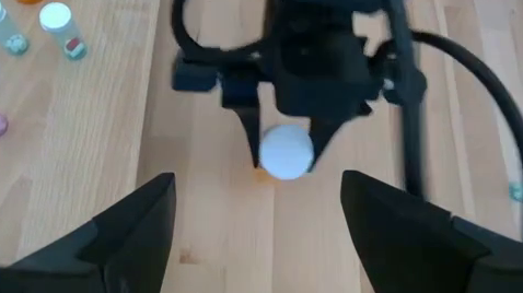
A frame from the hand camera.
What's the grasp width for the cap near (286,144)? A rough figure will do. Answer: 0.04 m.
